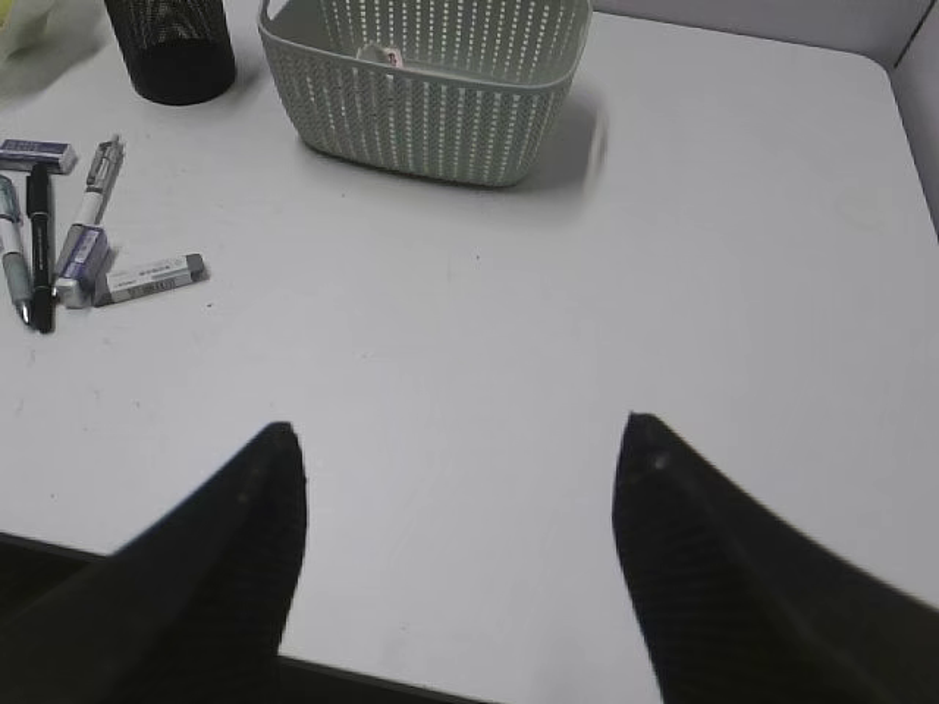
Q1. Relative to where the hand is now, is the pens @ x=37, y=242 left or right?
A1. left

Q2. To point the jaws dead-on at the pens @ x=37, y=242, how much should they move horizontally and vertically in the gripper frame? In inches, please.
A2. 10.0 left, then 2.5 down

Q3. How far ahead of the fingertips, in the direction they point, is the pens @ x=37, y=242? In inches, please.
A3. 12.9

